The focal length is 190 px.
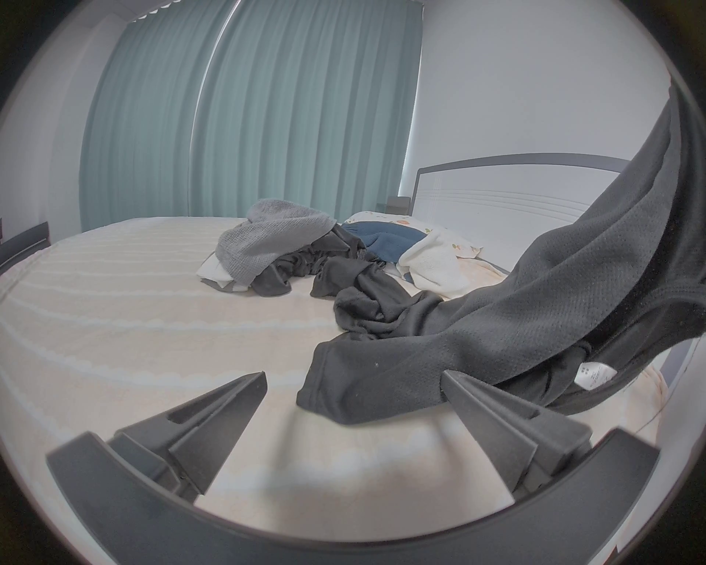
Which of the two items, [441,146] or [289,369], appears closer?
[289,369]

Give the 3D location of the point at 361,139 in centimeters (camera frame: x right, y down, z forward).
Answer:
(7.1, -111.0, 127.3)

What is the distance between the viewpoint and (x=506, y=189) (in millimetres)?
541

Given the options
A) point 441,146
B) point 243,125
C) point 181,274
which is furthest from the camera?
point 243,125

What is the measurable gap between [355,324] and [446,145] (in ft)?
3.91

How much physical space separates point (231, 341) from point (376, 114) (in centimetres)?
174.9

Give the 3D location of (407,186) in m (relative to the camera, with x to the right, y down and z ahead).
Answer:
(0.424, -0.736, 1.338)

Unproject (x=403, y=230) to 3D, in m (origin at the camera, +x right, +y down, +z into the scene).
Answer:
(0.108, -0.112, 0.393)

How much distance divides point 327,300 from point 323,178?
1344 mm

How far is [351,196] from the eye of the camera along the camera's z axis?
1.46m

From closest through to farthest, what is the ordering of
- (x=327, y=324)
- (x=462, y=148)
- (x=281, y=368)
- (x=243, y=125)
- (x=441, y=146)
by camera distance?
(x=281, y=368) < (x=327, y=324) < (x=462, y=148) < (x=441, y=146) < (x=243, y=125)

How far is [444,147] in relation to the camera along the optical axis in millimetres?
901

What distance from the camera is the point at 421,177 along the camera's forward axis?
3.653ft

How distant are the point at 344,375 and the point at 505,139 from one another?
0.96m

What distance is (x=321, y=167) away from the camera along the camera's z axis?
1293 mm

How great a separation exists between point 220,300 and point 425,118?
63.76 inches

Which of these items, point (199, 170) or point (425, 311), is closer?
point (425, 311)

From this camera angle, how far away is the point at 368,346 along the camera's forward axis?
0.13 m

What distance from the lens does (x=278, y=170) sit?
123.3 centimetres

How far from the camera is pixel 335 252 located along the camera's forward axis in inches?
14.15

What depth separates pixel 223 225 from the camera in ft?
2.47

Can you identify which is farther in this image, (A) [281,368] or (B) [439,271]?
(B) [439,271]

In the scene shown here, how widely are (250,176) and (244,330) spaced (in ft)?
4.81
